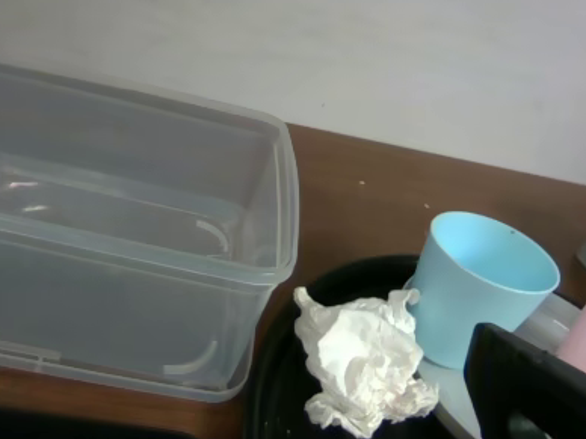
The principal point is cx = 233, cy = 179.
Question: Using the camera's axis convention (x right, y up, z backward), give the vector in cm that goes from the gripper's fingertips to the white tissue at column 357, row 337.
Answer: (7.2, -5.6, -18.1)

